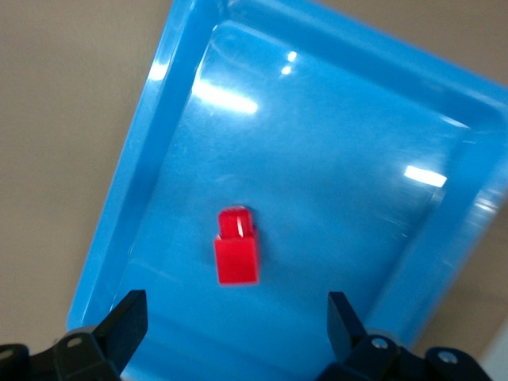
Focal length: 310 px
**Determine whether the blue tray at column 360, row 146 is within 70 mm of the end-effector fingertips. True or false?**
False.

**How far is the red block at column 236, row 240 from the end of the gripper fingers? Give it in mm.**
About 69 mm.

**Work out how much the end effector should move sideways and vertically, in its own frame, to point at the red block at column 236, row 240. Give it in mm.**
4 mm left; 22 mm up.

